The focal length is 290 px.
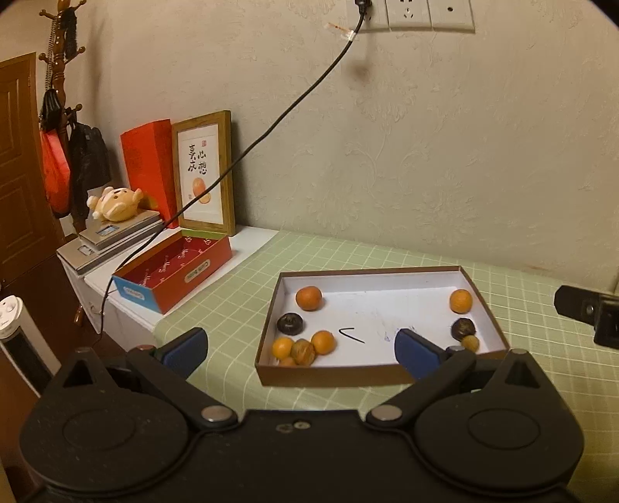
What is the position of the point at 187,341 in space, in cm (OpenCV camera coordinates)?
(-5.2, 3.6, 11.7)

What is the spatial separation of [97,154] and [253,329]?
114.7 cm

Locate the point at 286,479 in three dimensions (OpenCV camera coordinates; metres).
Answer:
(-0.003, 0.040, 0.041)

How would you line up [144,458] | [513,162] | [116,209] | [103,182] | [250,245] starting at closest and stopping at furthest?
1. [144,458]
2. [513,162]
3. [250,245]
4. [116,209]
5. [103,182]

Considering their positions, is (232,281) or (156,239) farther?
(156,239)

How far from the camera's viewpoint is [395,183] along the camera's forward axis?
584mm

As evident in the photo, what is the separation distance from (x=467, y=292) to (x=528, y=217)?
0.251 meters

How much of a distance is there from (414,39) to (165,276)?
29.62 inches

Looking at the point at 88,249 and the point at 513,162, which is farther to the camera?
the point at 88,249

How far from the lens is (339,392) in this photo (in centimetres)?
32.8

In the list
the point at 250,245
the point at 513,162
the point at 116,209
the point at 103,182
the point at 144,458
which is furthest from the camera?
the point at 103,182

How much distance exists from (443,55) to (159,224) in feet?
3.049

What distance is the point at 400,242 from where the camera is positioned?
25.30 inches

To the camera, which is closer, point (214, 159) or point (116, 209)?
point (214, 159)

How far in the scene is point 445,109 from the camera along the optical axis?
1.498 ft

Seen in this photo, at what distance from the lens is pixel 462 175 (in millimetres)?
503

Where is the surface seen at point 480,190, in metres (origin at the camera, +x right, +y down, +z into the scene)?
(0.359, -0.145, 0.495)

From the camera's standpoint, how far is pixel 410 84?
0.465m

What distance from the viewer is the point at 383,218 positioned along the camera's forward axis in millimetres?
636

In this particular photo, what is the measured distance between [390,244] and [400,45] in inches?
17.78

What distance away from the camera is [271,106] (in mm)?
632

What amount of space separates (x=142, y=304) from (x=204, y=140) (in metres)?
0.477

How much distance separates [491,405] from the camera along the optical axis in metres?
0.055
